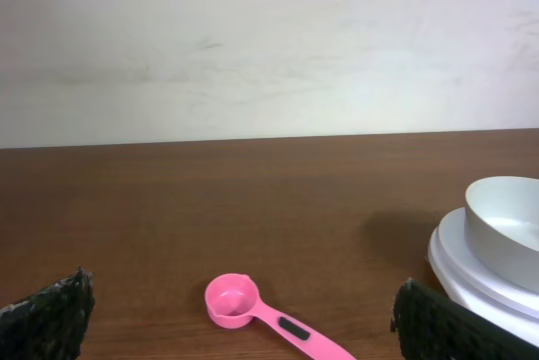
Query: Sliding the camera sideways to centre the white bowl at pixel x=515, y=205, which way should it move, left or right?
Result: right
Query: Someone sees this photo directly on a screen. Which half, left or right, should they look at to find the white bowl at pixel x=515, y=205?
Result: right
